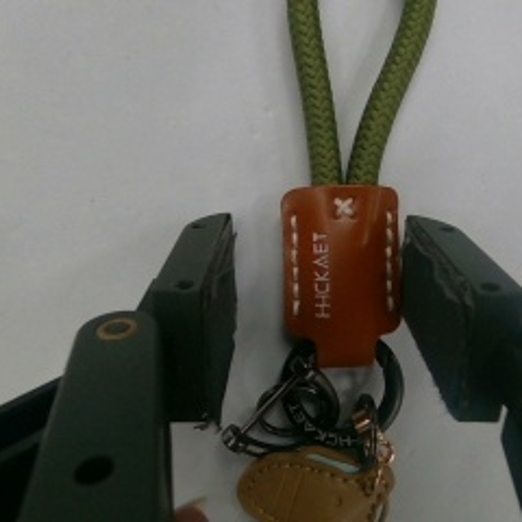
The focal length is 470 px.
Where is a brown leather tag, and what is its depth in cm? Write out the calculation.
Location: (342, 268)
Endpoints: (341, 185), (341, 366)
Size in the image = 366 - 185 = 181 px
True size ≈ 3.7 cm
Depth = focal length * true size / size in the image = 470 * 3.7 / 181 = 9.6 cm
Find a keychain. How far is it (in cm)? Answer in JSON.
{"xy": [318, 477], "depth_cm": 10.4}
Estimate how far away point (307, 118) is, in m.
0.105
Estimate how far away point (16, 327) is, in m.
0.107
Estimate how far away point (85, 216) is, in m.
0.108
